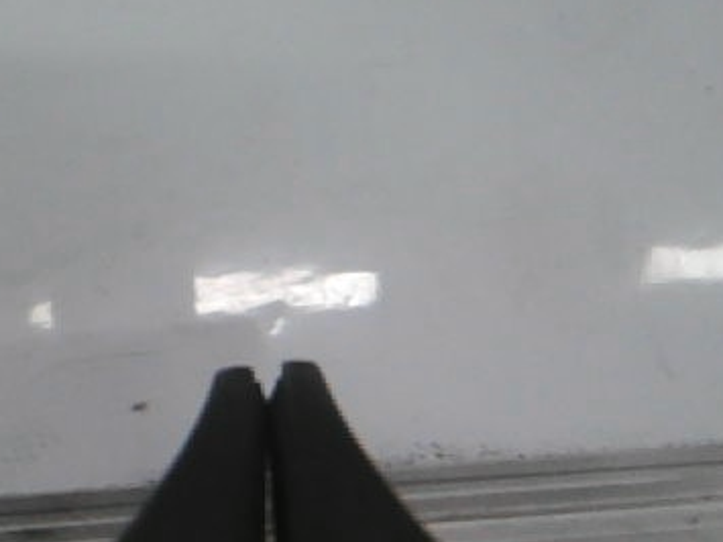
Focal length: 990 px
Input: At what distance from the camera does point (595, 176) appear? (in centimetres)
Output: Approximately 20.4 cm.
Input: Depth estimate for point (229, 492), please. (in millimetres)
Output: 86 mm.
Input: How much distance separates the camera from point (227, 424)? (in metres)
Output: It's 0.098 m away.
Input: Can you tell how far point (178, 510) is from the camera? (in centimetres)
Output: The camera is 8.3 cm from point (178, 510).
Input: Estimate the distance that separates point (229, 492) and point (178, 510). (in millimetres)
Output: That's roughly 5 mm.
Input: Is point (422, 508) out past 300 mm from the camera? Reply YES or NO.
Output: NO.
